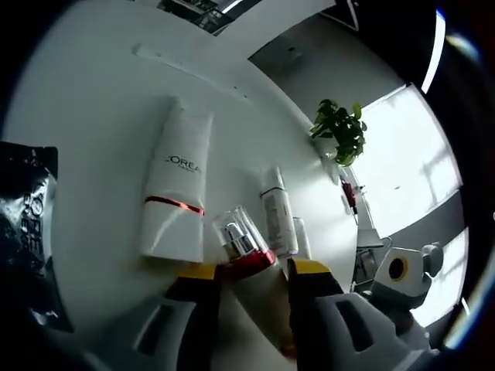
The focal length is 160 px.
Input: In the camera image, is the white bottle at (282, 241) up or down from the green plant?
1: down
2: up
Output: 1: down
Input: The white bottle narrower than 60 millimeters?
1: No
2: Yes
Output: 2: Yes
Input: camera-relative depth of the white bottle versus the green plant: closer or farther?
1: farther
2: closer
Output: 2: closer
